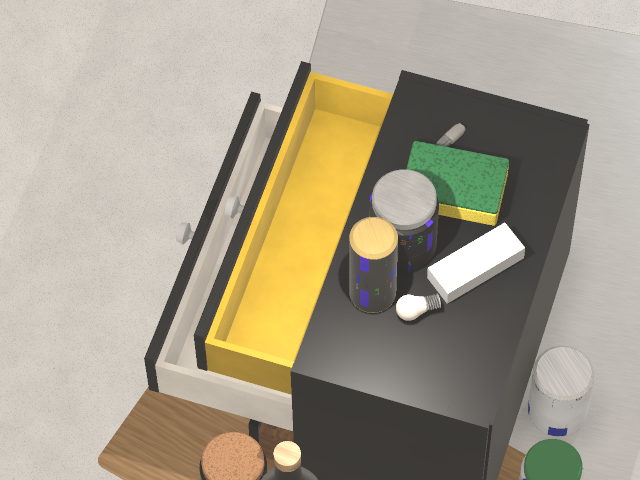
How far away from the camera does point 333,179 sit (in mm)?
3081

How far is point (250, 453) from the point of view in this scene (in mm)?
2984

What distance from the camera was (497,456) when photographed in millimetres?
3017

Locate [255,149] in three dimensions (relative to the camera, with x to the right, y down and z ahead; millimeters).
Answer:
(-81, -113, 3185)

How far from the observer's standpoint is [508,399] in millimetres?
2941

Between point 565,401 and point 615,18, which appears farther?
point 615,18

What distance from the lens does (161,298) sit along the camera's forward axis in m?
4.05

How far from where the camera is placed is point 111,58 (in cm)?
427.5

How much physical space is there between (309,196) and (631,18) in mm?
1384

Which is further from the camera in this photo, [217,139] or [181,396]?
[217,139]

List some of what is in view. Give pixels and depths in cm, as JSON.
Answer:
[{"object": "jar", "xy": [408, 215], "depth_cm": 281.7}, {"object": "plug", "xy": [451, 135], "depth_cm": 298.2}]

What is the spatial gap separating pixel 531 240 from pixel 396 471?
0.32m

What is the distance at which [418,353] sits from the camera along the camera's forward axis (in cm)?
285.7

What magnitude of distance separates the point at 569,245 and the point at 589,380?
0.780ft

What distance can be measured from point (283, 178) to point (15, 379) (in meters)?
1.07

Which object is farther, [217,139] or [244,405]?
[217,139]

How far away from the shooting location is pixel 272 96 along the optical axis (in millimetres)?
4235

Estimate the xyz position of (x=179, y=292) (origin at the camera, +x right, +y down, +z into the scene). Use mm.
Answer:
(-167, 62, 3026)
